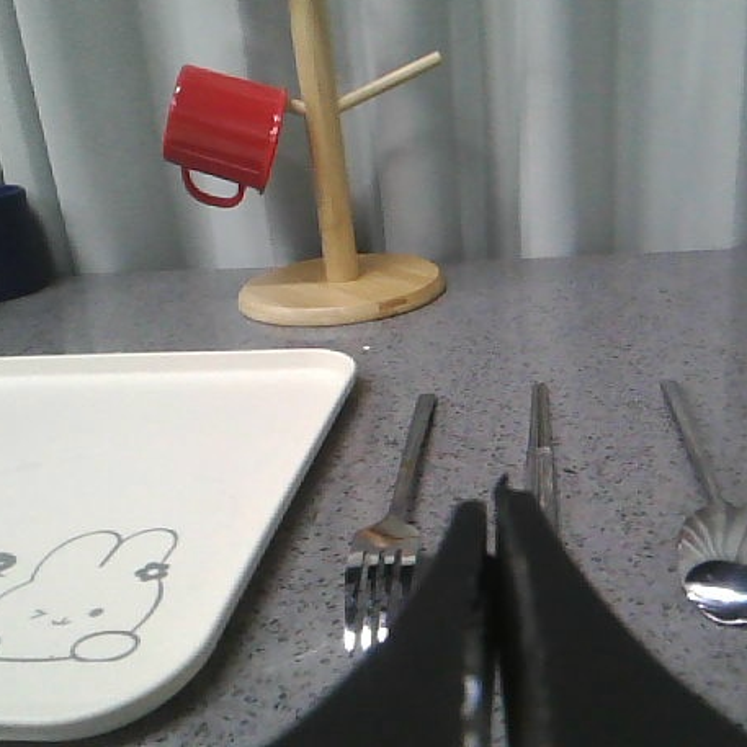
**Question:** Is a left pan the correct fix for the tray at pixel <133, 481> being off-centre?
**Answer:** Yes

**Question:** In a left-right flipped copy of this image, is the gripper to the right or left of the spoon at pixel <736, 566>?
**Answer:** Right

